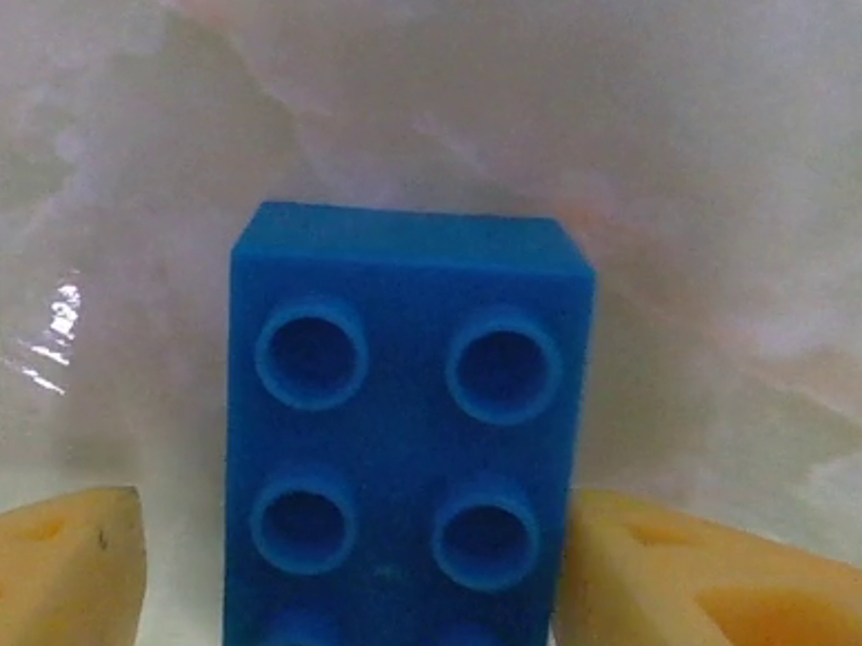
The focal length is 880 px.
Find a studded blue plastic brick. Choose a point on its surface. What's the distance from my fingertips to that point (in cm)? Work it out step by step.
Where the fingertips would meet: pixel (343, 476), depth: about 9.5 cm
Studded blue plastic brick: pixel (409, 347), depth: about 7.6 cm
Forward = object depth - fingertip depth = 7.6 - 9.5 = -1.9 cm
Right of the fingertips: about 0.6 cm
Down from the fingertips: about -1.7 cm
Distance = sqrt(forward^2 + right^2 + down^2) = sqrt((-1.9)^2 + 0.6^2 + (-1.7)^2) = 2.6 cm
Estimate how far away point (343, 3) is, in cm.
9.0
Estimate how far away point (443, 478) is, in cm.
7.8
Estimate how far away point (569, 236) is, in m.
0.09
